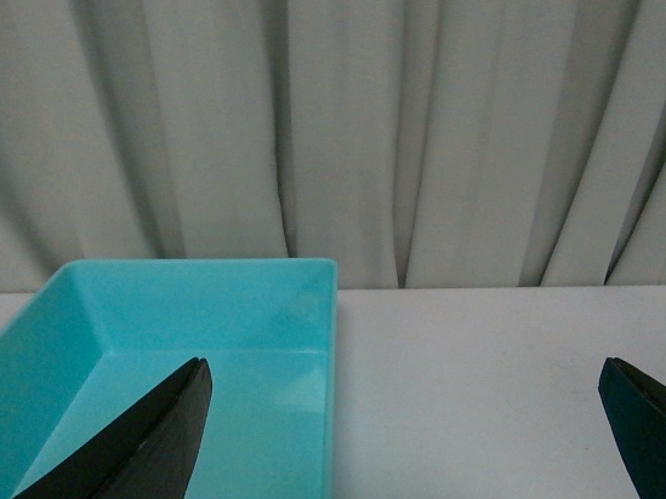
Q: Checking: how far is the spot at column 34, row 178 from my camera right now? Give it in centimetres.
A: 51.6
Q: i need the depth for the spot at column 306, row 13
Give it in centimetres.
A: 40.1
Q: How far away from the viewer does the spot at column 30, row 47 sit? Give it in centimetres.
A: 41.7
